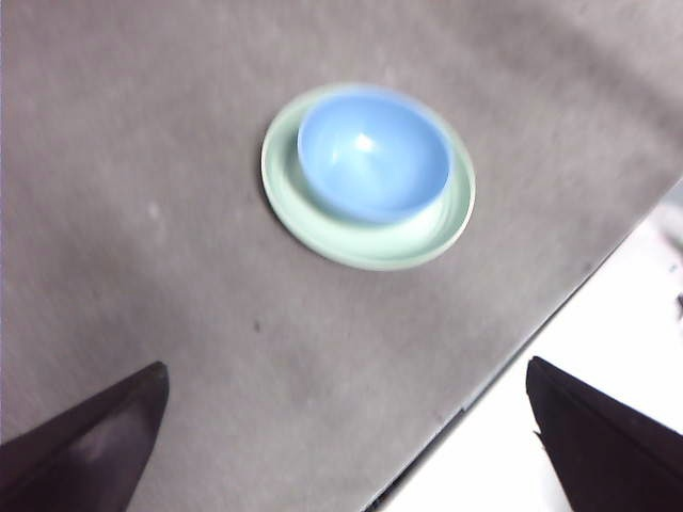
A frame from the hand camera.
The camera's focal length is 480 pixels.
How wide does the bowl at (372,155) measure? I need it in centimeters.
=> around 13.4 centimeters
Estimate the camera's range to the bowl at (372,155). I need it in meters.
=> around 0.474 meters
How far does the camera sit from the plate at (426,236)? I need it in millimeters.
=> around 448 millimeters
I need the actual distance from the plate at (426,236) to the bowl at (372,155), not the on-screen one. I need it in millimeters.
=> around 98 millimeters
